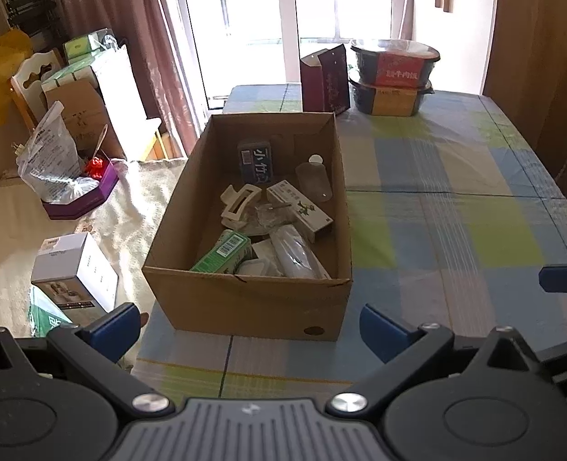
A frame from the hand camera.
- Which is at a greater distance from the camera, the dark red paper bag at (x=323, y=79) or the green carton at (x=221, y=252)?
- the dark red paper bag
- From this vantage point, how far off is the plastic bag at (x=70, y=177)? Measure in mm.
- 1038 mm
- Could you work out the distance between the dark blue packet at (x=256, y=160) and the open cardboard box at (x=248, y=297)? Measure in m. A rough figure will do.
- 0.30 m
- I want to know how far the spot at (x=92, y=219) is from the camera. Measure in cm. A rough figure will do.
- 96 cm
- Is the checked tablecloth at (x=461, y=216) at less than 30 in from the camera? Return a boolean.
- true
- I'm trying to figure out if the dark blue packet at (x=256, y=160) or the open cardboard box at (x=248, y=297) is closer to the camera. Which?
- the open cardboard box
